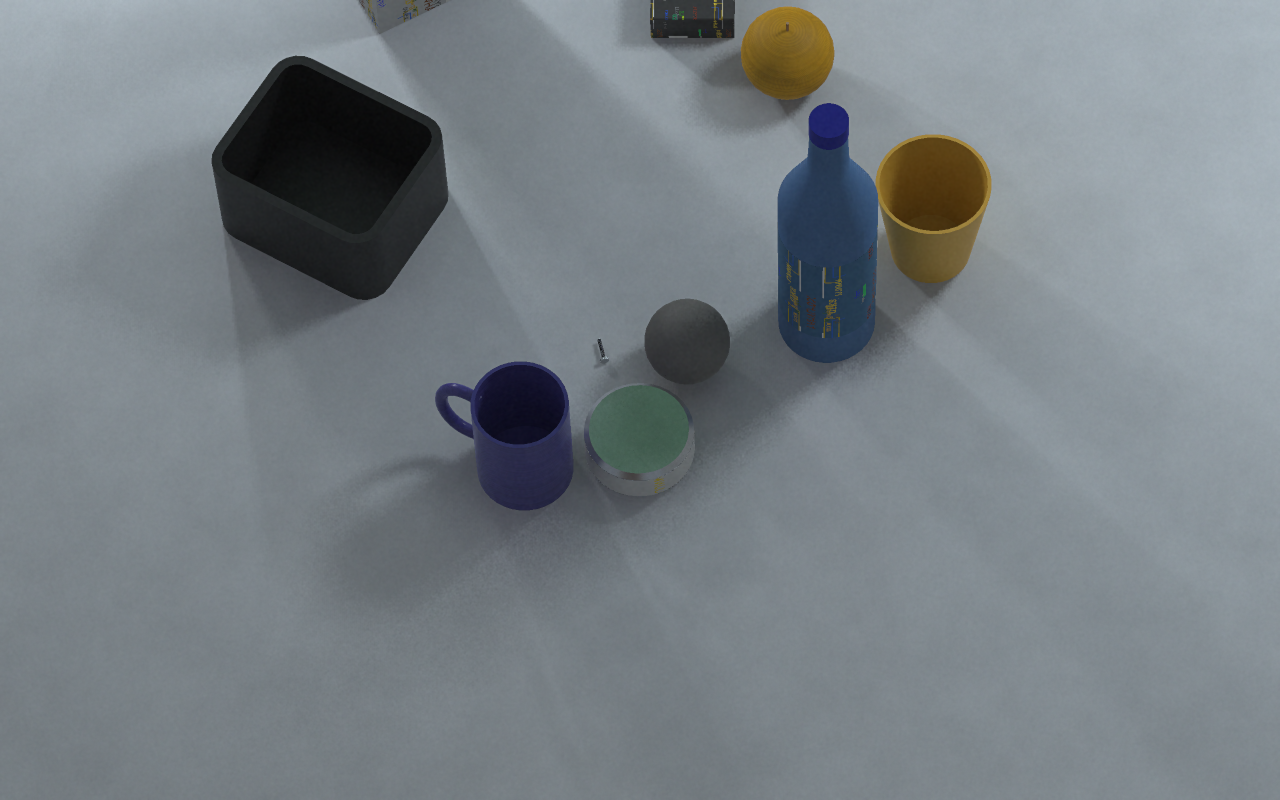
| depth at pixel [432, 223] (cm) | 433 |
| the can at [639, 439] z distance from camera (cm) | 420 |
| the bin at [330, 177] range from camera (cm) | 435 |
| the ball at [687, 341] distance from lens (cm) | 420 |
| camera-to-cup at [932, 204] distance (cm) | 431 |
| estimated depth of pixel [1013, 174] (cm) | 434 |
